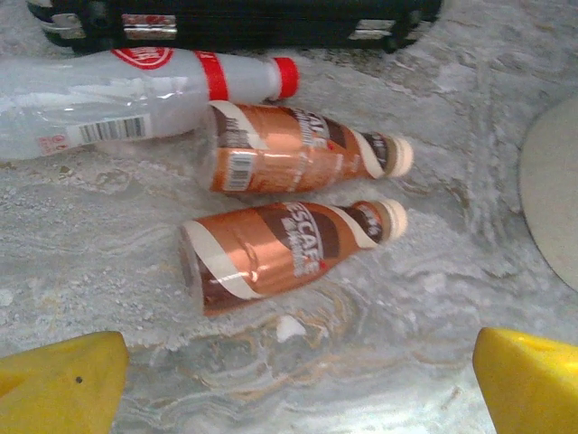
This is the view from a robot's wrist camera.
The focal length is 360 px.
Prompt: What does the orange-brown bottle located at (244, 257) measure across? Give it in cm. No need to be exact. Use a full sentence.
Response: The breadth of the orange-brown bottle located at (244, 257) is about 5cm.

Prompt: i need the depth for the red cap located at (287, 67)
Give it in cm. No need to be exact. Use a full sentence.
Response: The range from the camera to the red cap located at (287, 67) is 26cm.

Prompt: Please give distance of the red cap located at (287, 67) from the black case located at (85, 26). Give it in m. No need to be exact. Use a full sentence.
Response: The segment joining the red cap located at (287, 67) and the black case located at (85, 26) has a length of 0.13m.

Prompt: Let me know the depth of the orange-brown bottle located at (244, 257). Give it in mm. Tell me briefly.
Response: The depth of the orange-brown bottle located at (244, 257) is 193mm.

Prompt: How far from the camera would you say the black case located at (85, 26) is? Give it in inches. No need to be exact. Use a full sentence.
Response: From where the picture was taken, the black case located at (85, 26) is about 8in away.

